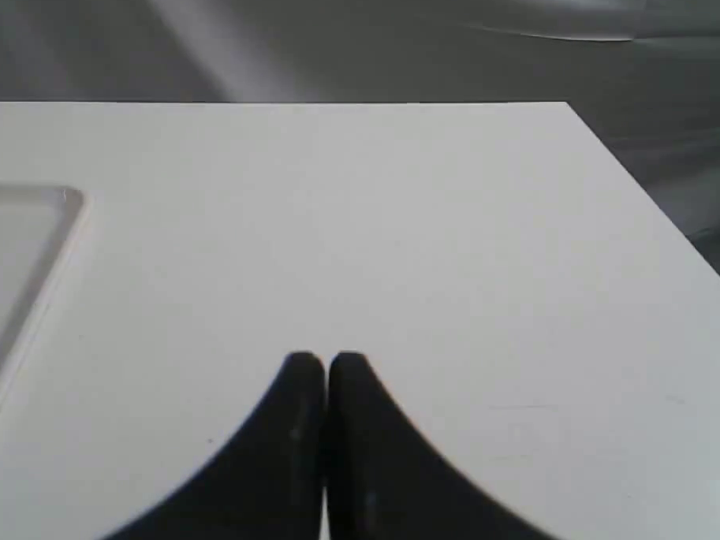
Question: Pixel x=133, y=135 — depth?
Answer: 60.0 cm

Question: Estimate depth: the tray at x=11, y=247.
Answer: 44.9 cm

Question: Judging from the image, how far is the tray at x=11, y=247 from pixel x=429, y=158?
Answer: 34.6 cm

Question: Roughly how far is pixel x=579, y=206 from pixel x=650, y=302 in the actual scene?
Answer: 12.3 cm

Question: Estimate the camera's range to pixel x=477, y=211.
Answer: 55.1 cm

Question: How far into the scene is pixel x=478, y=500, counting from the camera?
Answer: 7.4 cm

